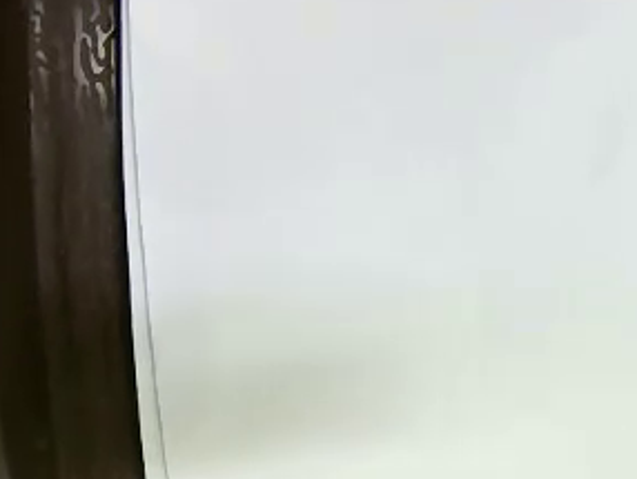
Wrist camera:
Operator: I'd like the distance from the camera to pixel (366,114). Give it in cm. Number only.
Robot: 16.7
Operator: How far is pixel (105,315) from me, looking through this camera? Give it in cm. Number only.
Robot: 15.5
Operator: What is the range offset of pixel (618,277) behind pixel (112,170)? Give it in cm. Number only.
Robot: 7.6
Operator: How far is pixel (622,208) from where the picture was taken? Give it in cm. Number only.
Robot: 21.3
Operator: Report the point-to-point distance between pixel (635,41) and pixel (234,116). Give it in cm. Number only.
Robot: 11.1
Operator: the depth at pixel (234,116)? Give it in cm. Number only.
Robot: 15.4
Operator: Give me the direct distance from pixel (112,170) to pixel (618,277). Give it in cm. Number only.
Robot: 14.8
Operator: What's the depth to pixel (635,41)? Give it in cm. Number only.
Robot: 19.6
